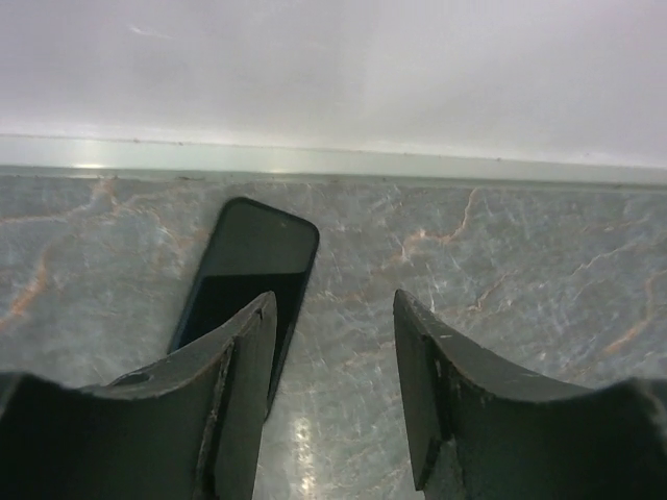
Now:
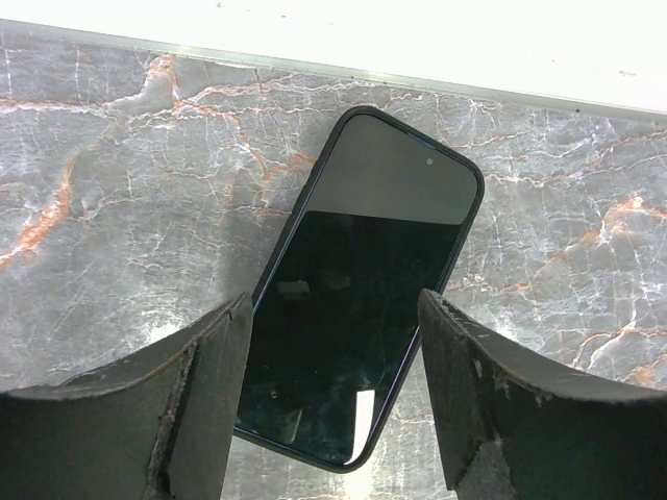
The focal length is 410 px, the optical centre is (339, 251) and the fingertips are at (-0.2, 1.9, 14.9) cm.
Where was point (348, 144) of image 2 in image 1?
[231, 220]
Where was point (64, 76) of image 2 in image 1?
[35, 198]
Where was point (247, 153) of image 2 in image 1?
[165, 233]
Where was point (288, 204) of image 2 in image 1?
[196, 262]
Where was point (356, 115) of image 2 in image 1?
[235, 202]
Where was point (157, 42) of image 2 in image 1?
[97, 169]
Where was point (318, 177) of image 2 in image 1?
[214, 242]
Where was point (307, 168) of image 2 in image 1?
[207, 238]
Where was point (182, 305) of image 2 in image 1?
[131, 337]
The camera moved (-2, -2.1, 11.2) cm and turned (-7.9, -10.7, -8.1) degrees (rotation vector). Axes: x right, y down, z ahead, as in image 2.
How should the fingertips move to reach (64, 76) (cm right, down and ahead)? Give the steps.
Match in image 1: (35, 198)
Lens distortion: small
With the camera's turn undone = (35, 198) rotated by (7.9, 10.7, 8.1) degrees = (146, 114)
Shift in x = 146 − 64 = 82 px
Pixels from centre = 146 − 339 = -193 px
Depth = (focal length × move right − pixels from centre × move ahead) / shift = (410 × (-2) − (-193) × 11.2) / 82 = (-820 − (-2161.6)) / 82 = 1341.6 / 82 = 16.4 cm
Right of the camera ≈ -11.2 cm
Down from the camera ≈ -7.0 cm
From the fingertips = (right, down, depth) − fingertips = (-11.2, -7.0, 16.4) − (-0.2, 1.9, 14.9) = (-11.0, -8.9, 1.5) cm
Would the fingertips close on that exact spot? no
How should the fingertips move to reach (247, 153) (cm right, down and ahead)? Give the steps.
Match in image 1: (165, 233)
Lens distortion: small
With the camera's turn undone = (165, 233) rotated by (7.9, 10.7, 8.1) degrees = (255, 160)
Shift in x = 255 − 247 = 8 px, too small to triangulate
Depth ≈ 18.1 cm
Right of the camera = (x − centre x) × depth / focal length = (247 − 339) × 18.1 / 410 = -4.1 cm
Down from the camera = (y − centre y) × depth / focal length = (153 − 251) × 18.1 / 410 = -4.3 cm
From the fingertips = (right, down, depth) − fingertips = (-4.1, -4.3, 18.1) − (-0.2, 1.9, 14.9) = (-3.9, -6.2, 3.2) cm
Would the fingertips close on that exact spot? no
